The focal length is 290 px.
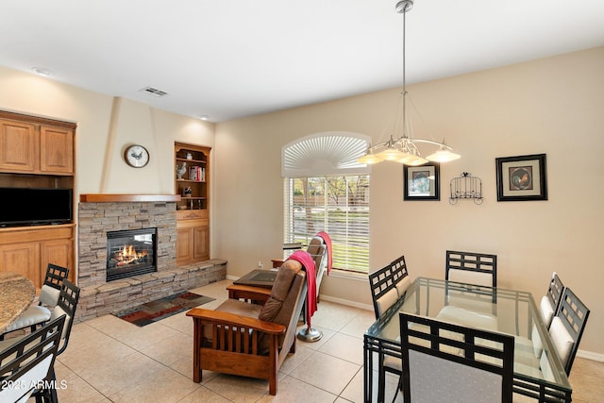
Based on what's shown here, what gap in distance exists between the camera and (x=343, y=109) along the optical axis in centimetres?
425

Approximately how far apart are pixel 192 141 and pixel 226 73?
229 cm

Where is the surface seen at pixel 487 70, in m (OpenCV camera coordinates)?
(2.10, -1.48, 3.27)

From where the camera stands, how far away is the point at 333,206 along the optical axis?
442 cm

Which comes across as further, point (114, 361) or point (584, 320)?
point (114, 361)

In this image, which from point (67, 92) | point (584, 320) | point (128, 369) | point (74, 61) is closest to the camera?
point (584, 320)

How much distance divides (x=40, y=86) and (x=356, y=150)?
162 inches

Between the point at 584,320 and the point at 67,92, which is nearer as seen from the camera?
the point at 584,320

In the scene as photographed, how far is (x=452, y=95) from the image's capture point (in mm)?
3479

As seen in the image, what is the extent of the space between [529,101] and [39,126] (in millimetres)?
5800

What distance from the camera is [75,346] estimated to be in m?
3.04

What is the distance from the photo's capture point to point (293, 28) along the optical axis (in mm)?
2535

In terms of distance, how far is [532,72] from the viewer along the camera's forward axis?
306cm

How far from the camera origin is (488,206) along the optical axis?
3.28 m

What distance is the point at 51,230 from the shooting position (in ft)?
12.3

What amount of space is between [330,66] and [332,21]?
0.83 m

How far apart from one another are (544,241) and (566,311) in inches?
63.4

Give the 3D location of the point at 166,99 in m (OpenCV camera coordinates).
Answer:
(-2.05, -1.54, 4.38)

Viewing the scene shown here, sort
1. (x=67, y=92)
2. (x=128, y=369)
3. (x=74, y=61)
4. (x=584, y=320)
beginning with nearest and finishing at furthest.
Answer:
(x=584, y=320), (x=128, y=369), (x=74, y=61), (x=67, y=92)

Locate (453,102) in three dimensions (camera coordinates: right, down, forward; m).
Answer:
(1.82, -1.19, 3.47)

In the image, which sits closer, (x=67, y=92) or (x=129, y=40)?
(x=129, y=40)

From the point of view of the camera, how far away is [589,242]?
2.83 meters

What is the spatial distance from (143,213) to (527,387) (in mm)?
4955
